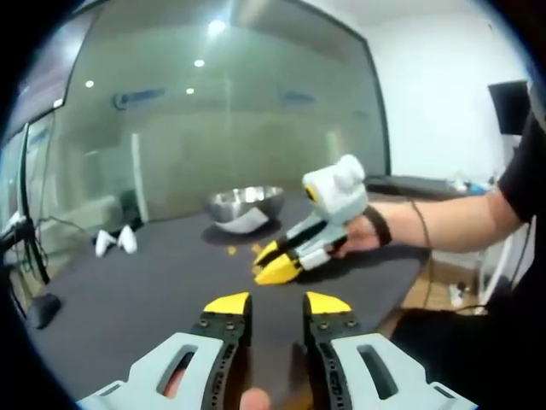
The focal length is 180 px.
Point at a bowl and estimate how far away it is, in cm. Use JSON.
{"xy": [240, 209], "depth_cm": 34.3}
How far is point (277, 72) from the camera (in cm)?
73.8
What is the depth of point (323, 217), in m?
0.25
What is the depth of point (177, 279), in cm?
23.8
